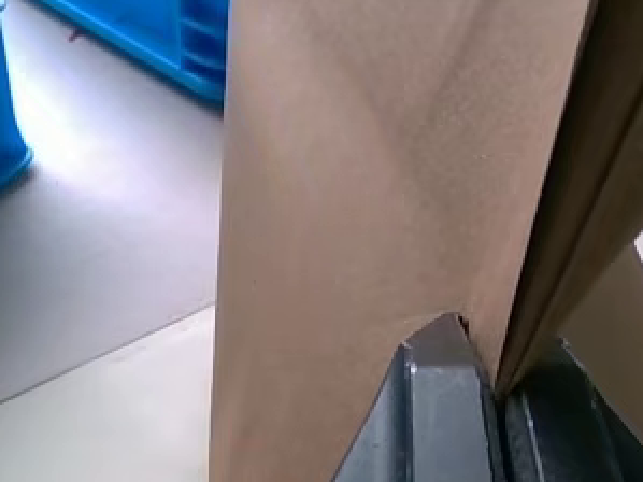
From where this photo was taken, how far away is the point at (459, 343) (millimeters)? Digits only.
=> 80
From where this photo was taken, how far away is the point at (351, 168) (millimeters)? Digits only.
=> 128
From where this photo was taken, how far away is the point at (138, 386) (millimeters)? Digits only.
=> 275
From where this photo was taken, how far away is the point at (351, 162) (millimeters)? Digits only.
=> 129
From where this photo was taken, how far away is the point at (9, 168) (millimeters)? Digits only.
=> 380
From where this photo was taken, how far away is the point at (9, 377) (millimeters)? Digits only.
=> 281
